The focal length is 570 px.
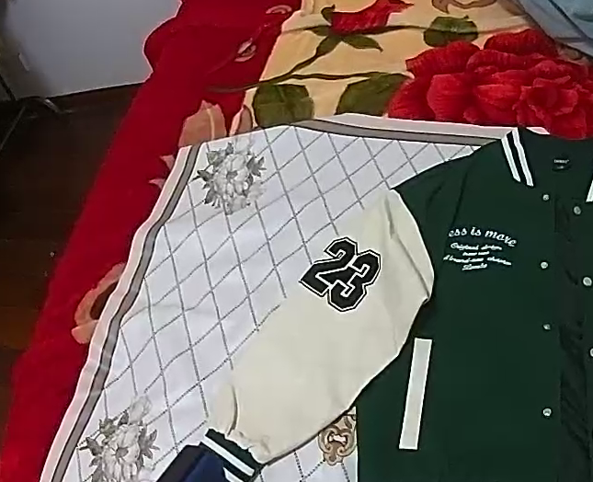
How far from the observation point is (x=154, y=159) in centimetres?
111.1

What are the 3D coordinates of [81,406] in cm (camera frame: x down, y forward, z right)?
(25.2, 84.5, -36.3)

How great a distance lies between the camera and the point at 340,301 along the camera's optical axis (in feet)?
2.802

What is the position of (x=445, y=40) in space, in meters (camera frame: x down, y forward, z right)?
(-0.442, 1.150, 0.305)

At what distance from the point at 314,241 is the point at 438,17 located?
642 mm

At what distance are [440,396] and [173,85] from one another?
90.1 centimetres

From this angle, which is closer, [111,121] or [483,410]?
[483,410]

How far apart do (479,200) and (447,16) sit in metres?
0.553

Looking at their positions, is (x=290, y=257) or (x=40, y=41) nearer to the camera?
(x=290, y=257)

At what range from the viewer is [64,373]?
884 millimetres

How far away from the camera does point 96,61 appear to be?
6.304 ft

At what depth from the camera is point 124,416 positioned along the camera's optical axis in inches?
32.37

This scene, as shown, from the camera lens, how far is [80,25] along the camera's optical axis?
1783mm

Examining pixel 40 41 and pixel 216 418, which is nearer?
pixel 216 418

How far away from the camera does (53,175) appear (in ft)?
6.159

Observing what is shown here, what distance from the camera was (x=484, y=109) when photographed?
1.019 meters

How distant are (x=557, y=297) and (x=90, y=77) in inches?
73.22

